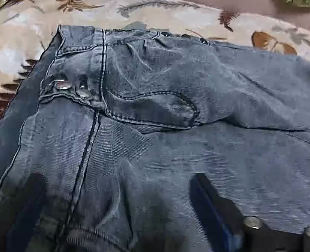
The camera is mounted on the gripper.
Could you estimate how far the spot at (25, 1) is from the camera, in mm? It's 411 mm away.
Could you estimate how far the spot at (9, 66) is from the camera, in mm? It's 233 mm away.
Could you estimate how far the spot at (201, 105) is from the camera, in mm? It's 237 mm away.
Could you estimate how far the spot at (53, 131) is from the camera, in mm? It's 178 mm away.
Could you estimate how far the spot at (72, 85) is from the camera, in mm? It's 213 mm away.
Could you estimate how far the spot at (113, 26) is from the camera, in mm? It's 370 mm away.
